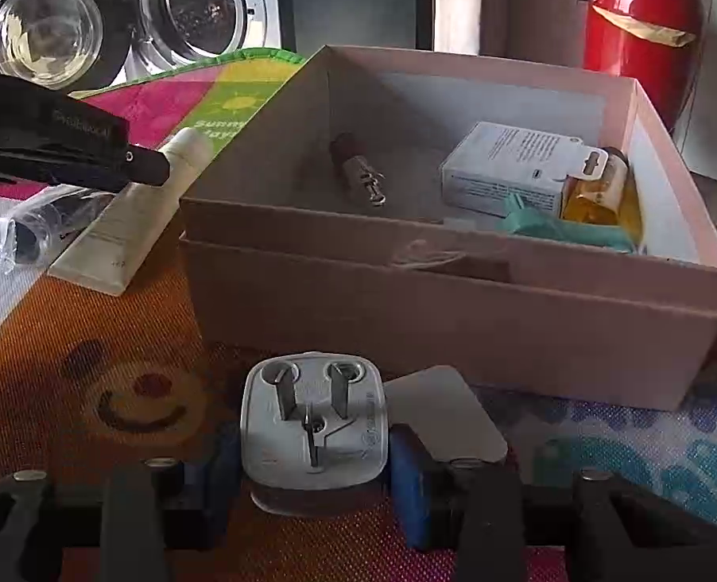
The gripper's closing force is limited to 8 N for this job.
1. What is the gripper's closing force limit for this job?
The closing force limit is 8 N.
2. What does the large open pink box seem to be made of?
It seems to be made of cardboard.
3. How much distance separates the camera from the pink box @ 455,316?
0.204 m
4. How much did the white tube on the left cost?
The photo can't show what the tube cost, so I can't tell.
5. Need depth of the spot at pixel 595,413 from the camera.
0.214 m
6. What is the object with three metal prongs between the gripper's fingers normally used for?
It is normally used to connect an electrical device to a wall socket.
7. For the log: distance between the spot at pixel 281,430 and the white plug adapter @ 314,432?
0.007 m
